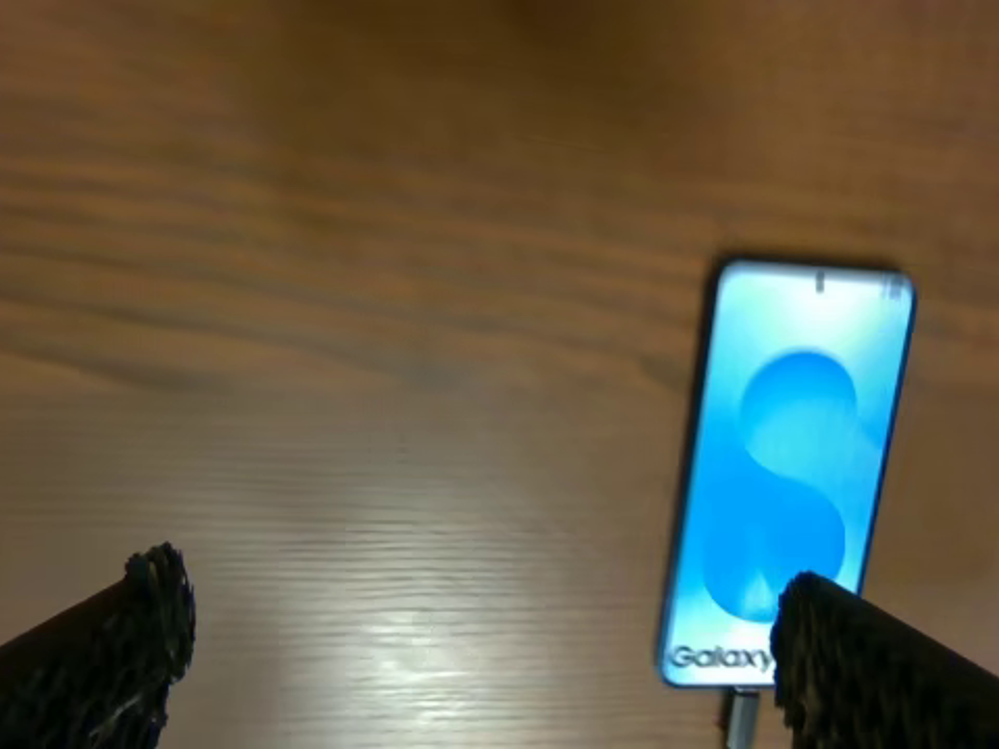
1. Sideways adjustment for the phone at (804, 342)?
right: 11.0 cm
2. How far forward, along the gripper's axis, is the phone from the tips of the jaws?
14.1 cm
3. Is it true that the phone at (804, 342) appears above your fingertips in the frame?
yes
